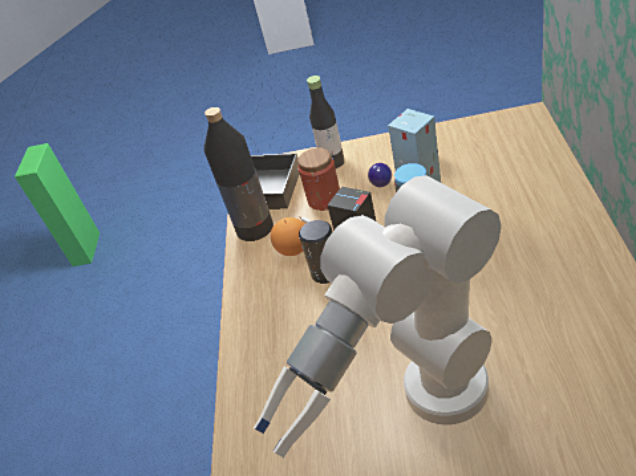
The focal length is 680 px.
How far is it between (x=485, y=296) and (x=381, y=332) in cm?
20.9

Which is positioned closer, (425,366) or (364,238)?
(364,238)

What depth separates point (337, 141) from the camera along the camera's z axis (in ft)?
5.333

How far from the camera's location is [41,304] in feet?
8.611

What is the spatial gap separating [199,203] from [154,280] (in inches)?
17.71

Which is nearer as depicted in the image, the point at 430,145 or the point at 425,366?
the point at 425,366

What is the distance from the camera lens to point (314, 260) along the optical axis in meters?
1.333

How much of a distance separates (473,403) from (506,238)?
42.8cm

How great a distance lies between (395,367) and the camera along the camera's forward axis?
118.7 cm

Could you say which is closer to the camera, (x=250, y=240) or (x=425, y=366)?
(x=425, y=366)

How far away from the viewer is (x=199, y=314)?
2.406m

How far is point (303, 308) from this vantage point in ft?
4.399

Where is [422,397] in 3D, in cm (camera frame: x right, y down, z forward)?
(17.1, 26.0, 109.0)

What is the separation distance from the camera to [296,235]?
141.1 centimetres

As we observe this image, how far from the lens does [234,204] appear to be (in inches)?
57.39

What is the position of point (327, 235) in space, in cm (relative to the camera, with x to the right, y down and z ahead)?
(1.8, -0.5, 130.4)

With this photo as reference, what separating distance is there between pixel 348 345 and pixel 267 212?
0.690 metres
